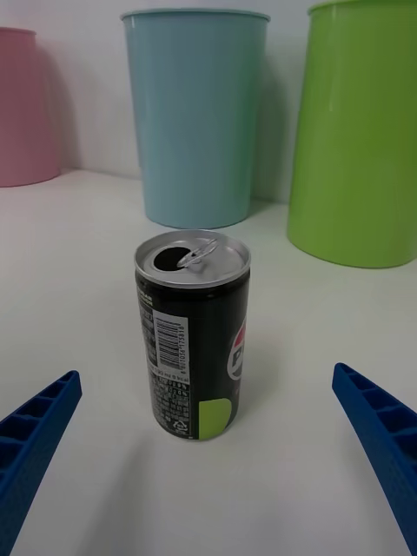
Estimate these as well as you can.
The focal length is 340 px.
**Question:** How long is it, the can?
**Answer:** 11.1 cm

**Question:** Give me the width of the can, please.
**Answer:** 4.8 cm

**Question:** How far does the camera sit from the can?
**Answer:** 14.3 cm

